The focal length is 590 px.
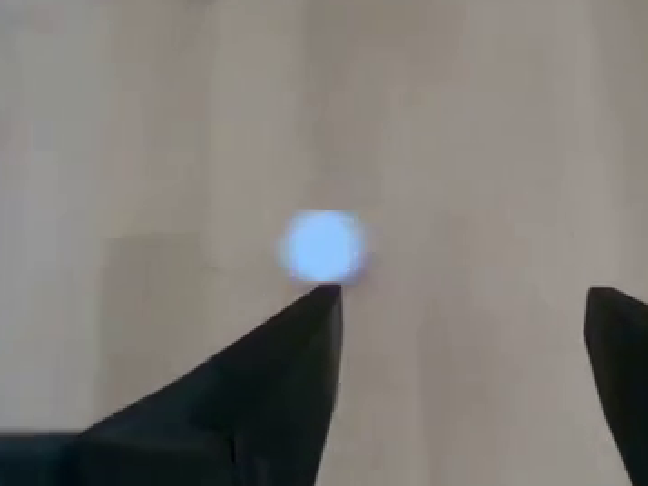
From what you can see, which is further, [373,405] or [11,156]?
[11,156]

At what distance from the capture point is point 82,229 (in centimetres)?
29.1

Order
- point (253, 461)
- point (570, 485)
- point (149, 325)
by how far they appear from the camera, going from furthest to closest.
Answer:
point (149, 325) → point (570, 485) → point (253, 461)

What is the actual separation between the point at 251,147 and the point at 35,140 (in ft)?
0.338

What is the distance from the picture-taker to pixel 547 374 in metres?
0.257

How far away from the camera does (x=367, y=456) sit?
262mm

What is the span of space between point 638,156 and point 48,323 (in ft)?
0.936

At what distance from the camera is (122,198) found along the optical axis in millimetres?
291

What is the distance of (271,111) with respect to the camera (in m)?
0.288

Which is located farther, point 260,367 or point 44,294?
point 44,294

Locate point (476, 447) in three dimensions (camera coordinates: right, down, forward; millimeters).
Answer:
(68, 90, 257)

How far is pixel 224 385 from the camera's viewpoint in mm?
71

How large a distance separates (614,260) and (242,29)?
0.696ft

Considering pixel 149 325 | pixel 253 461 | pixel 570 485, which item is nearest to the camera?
pixel 253 461

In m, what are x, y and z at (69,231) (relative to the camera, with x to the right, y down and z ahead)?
(-0.116, -0.006, 0.292)

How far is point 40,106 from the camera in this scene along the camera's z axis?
302 mm

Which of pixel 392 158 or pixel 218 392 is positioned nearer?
pixel 218 392

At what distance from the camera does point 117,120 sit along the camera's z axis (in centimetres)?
29.7

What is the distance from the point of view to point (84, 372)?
0.926 ft

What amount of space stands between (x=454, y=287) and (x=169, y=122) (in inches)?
6.17

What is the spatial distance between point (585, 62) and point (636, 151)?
0.168ft

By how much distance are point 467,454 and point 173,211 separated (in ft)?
0.569

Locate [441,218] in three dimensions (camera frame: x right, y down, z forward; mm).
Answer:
(56, -12, 272)
